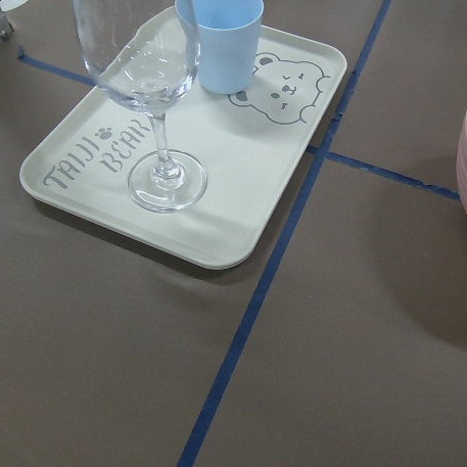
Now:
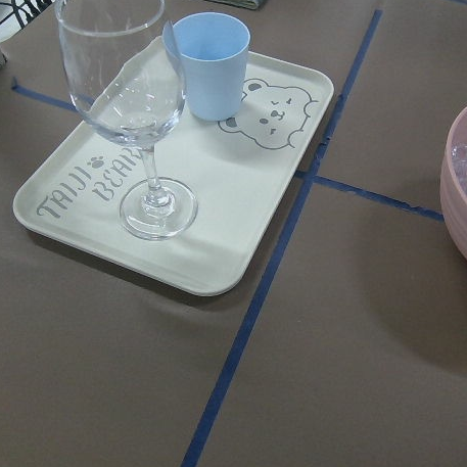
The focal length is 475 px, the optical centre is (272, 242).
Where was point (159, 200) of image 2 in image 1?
[169, 172]
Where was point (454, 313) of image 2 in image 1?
out of view
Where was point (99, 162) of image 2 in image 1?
[107, 134]
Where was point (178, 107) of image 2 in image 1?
[190, 73]
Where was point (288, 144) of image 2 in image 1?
[300, 119]
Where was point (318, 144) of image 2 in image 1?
[330, 120]
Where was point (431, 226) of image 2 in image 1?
[446, 204]
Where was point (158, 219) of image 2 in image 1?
[167, 191]
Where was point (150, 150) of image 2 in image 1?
[161, 119]
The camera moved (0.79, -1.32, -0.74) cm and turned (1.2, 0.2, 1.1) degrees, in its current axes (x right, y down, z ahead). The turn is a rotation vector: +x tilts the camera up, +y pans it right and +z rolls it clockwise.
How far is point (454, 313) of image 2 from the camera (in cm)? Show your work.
Match in image 1: out of view, so can't triangulate
Depth by eye ≈ 39.8 cm
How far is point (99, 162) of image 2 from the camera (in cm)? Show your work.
Match in image 1: (107, 134)
Lens distortion: small
Without the rotation = (107, 134) rotated by (-1.2, -0.2, -1.1) degrees = (104, 147)
Disparity in y = 147 - 162 = -15 px
Pixels from centre = 147 - 242 = -95 px
Depth = (focal length · move down - pixels from centre · move ahead) / disparity = (475 · (-1.32) - (-95) · (-0.74)) / (-15) = (-627 - 70.3) / (-15) = -697.3 / (-15) = 46.5 cm
